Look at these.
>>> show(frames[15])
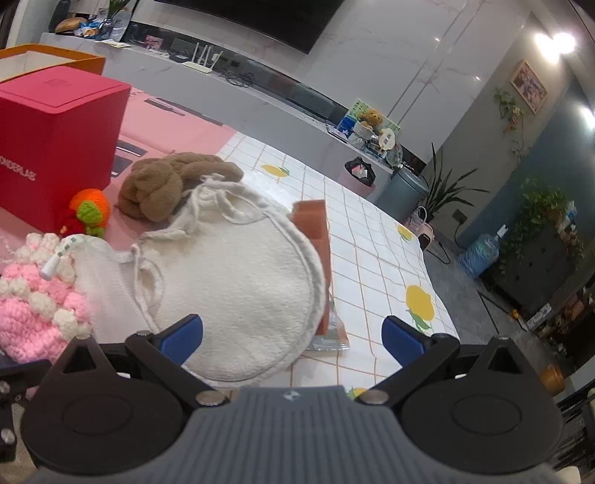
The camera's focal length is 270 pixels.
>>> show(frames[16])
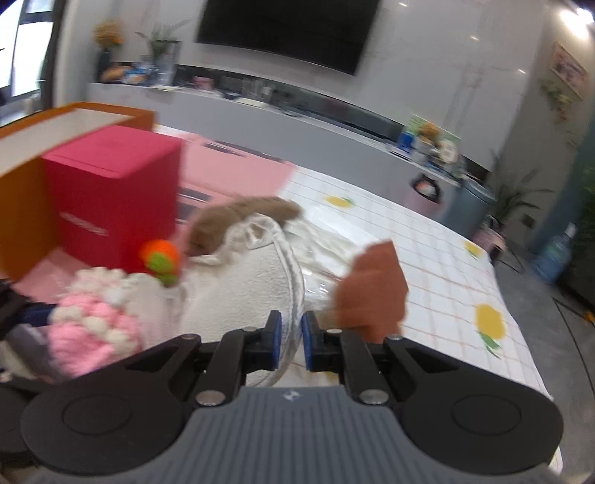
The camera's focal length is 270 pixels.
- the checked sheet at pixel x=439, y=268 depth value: 17.4 inches
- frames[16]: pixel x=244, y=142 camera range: 68.8 inches
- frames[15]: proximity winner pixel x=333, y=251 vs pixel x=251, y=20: Pixel x=333, y=251
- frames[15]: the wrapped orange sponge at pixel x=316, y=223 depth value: 8.0 inches
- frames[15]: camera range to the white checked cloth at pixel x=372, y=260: 17.6 inches
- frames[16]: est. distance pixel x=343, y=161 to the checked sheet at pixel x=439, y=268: 53.9 inches
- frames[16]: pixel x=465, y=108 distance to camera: 58.4 inches
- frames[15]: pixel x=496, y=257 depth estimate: 82.4 inches
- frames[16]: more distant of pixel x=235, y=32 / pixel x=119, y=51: Pixel x=119, y=51
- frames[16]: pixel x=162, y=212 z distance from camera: 11.0 inches
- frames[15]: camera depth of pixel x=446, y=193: 73.6 inches
